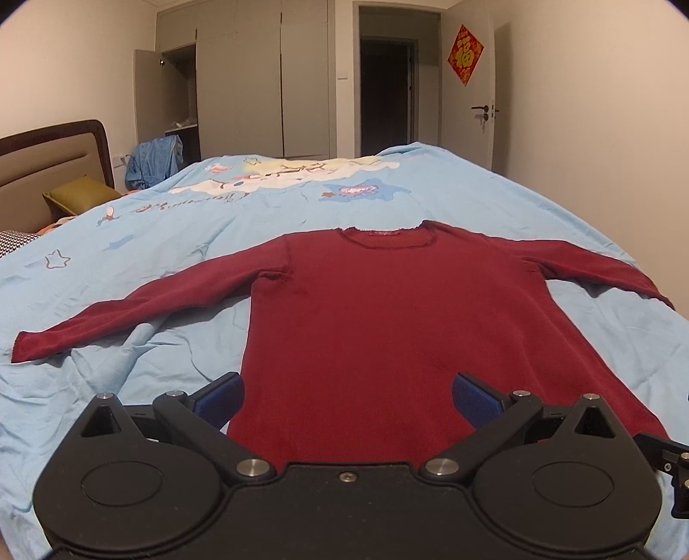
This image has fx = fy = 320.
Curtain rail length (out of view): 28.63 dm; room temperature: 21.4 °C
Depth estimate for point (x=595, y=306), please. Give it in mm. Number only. 372
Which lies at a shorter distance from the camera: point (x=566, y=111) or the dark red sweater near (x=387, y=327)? dark red sweater near (x=387, y=327)
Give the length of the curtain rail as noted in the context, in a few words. 28.63 dm
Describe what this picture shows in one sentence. A dark red long-sleeved top is spread out on a bed with a light blue patterned cover, seen from behind a black gripper in a bedroom with wardrobes and an open door.
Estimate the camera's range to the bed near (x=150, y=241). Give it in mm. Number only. 623
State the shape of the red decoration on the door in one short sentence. It is diamond-shaped.
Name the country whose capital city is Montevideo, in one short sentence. Montevideo is the capital of Uruguay.
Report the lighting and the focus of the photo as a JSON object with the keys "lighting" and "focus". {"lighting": "warm indoor light", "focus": "mostly sharp"}
